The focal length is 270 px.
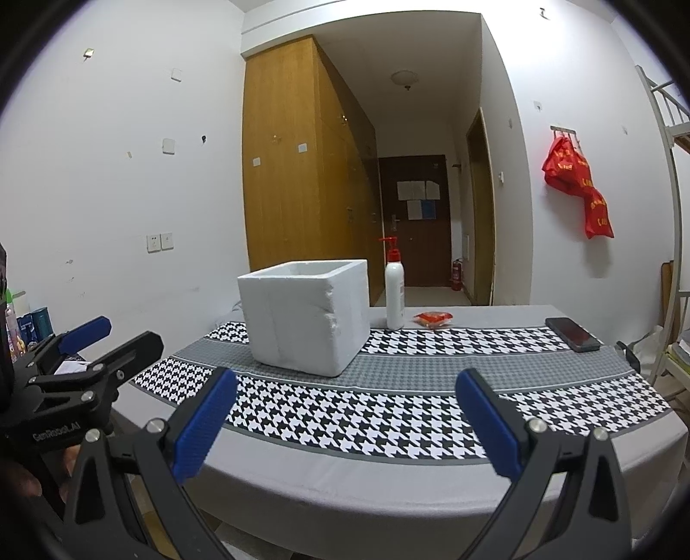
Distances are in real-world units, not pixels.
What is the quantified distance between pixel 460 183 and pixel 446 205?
1.401 feet

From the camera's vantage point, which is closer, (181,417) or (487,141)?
(181,417)

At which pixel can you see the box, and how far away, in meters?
(304, 317), 0.381 meters

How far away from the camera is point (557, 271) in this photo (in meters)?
1.159

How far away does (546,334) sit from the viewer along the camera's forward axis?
441mm

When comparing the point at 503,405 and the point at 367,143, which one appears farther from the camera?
the point at 367,143

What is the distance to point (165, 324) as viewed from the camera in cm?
111.6

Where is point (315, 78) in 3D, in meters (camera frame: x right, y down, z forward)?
(-0.208, -1.505, 1.387)

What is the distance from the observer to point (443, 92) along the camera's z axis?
89.04 inches

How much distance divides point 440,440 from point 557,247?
147.3cm

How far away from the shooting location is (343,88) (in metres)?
2.015

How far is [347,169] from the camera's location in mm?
2182

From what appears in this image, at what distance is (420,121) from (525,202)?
9.707ft

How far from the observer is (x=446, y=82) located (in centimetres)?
199.7

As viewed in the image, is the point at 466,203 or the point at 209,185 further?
the point at 466,203

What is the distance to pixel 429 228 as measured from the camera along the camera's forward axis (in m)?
3.787

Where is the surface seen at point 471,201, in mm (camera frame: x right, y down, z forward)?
(1473, -1069, 2712)

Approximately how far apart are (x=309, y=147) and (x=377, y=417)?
5.386 feet
